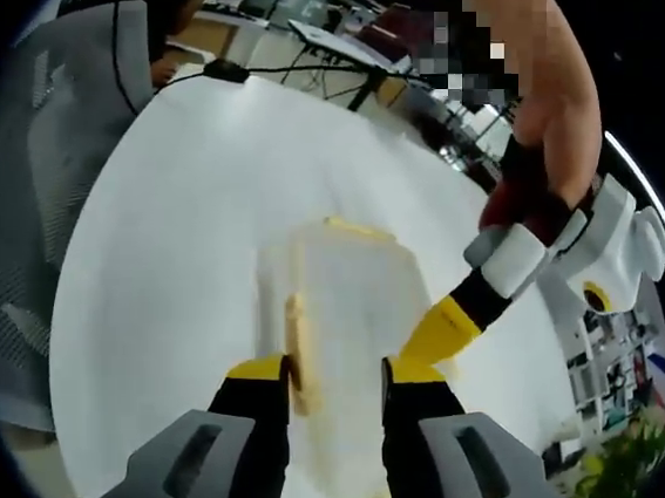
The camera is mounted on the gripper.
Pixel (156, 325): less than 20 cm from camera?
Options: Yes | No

Yes

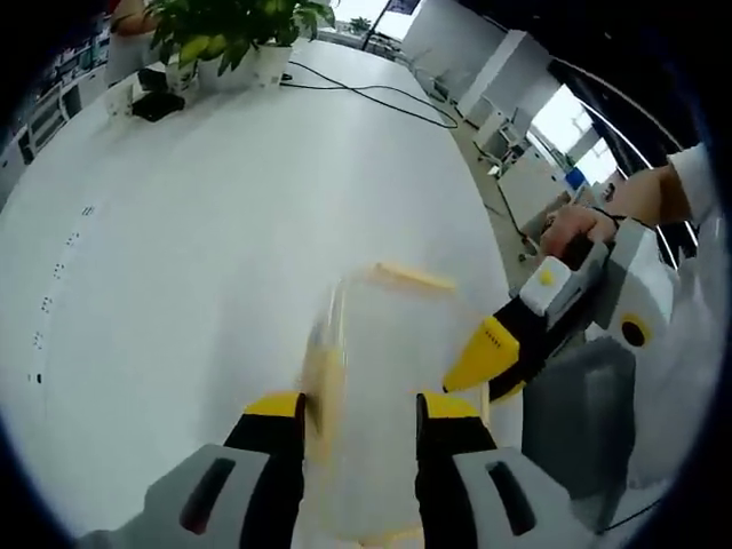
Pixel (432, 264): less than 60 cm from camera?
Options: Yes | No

Yes

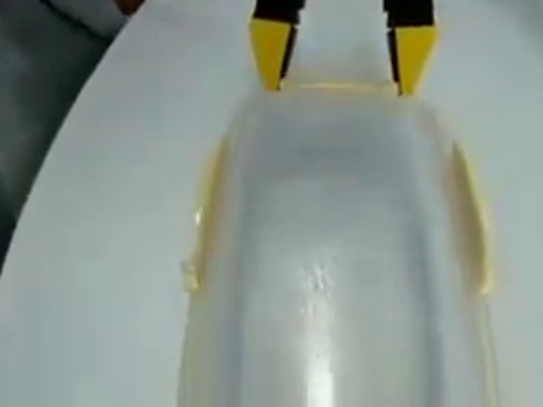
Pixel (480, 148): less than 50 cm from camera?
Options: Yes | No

Yes

